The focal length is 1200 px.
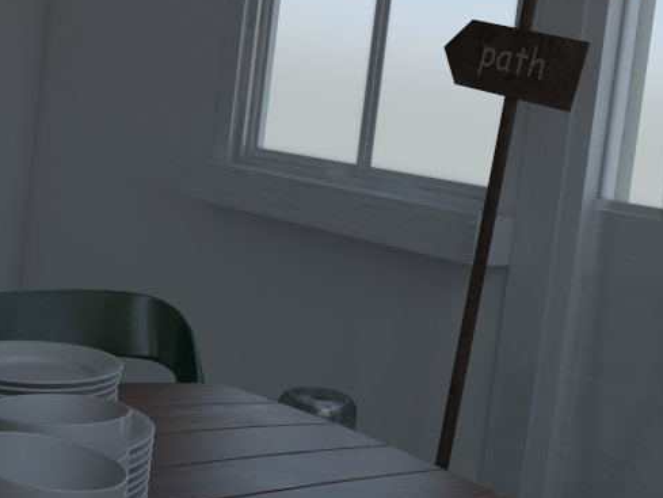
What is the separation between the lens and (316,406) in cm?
306

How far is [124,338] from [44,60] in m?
2.97

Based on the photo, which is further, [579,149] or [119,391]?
[579,149]

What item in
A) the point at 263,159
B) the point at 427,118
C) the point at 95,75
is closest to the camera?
the point at 427,118

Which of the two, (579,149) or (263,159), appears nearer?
(579,149)

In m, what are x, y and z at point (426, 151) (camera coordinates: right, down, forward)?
(0.29, -0.30, 3.62)

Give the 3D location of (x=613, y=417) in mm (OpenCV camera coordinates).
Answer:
(722, 431, 3052)

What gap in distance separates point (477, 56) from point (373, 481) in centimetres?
158

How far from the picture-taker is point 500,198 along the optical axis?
10.8 feet

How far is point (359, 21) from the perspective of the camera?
387cm

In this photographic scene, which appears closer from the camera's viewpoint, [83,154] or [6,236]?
[83,154]

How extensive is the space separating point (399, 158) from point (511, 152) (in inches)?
21.1

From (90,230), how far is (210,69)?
1.02m

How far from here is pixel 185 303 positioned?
4503mm

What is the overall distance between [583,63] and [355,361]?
4.30ft

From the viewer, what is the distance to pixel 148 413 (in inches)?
78.9

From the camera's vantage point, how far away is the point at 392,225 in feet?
11.1

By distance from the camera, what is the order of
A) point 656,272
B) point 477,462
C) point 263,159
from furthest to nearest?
1. point 263,159
2. point 477,462
3. point 656,272

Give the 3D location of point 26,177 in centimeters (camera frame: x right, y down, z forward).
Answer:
(-135, -32, 548)

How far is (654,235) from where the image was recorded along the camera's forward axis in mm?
2962

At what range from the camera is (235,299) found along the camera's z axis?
14.0ft

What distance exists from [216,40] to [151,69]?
44 centimetres

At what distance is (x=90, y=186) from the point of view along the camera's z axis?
506 cm
